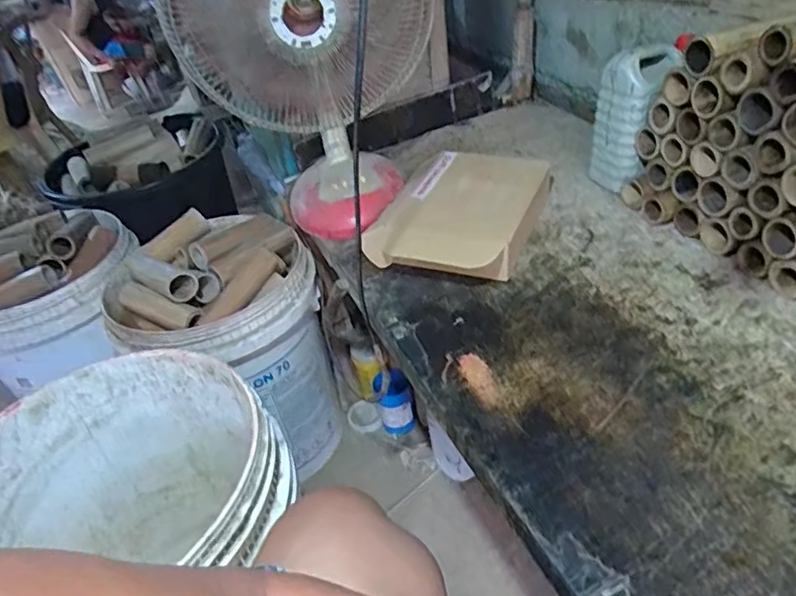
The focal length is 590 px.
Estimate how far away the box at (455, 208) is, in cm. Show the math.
Edge pixels: (363, 232), (531, 232)
True size ≈ 28.3 cm
Size in the image = 531 - 363 = 168 px
Depth = focal length × true size / size in the image = 590 × 28.3 / 168 = 99.4 cm
